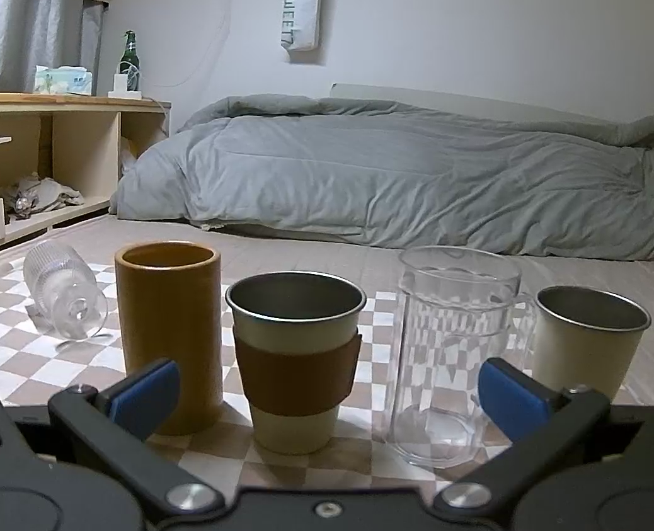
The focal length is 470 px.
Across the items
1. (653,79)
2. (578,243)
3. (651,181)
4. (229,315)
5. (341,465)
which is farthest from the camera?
(653,79)

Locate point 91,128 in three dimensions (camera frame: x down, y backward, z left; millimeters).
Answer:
(-398, -1224, 701)

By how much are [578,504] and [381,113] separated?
4.820 ft

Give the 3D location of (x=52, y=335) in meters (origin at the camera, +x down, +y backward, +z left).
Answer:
(0.073, -0.416, 0.278)

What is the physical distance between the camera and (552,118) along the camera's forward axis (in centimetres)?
140.5

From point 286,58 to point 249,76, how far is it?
0.462 ft

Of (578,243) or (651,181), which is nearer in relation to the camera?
(578,243)

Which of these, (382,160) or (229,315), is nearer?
(229,315)

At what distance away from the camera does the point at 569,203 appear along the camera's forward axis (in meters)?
1.148

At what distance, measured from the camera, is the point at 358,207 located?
1.158m

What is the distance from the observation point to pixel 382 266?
100.8cm

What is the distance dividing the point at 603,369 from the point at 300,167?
39.71 inches

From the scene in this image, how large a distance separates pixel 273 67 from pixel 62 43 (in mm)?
742

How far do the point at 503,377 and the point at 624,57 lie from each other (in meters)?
1.775

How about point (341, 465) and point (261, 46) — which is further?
point (261, 46)

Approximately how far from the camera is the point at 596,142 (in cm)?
131.3

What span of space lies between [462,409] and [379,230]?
2.944 ft

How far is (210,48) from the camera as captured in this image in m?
1.472

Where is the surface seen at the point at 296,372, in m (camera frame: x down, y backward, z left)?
(0.062, -0.267, 0.018)

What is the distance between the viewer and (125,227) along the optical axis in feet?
3.552

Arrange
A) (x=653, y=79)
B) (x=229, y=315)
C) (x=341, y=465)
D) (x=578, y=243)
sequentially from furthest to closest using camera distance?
(x=653, y=79) > (x=578, y=243) > (x=229, y=315) > (x=341, y=465)

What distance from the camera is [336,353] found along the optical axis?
271 millimetres

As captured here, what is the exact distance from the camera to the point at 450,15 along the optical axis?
137.4 cm
